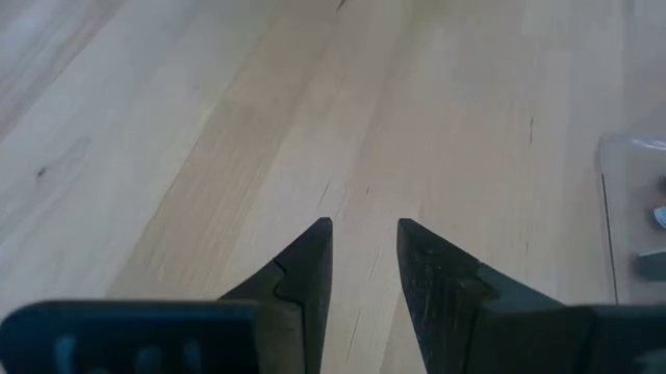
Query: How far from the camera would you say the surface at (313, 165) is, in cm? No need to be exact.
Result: Depth: 21 cm.
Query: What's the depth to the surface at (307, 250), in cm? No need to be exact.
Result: The depth is 8 cm.
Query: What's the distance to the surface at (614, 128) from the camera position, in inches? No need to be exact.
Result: I'd say 10 in.
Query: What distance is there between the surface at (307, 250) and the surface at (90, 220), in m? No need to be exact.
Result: It's about 0.15 m.
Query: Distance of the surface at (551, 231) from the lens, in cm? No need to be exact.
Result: Its depth is about 21 cm.
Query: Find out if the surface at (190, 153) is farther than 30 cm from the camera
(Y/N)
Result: N.
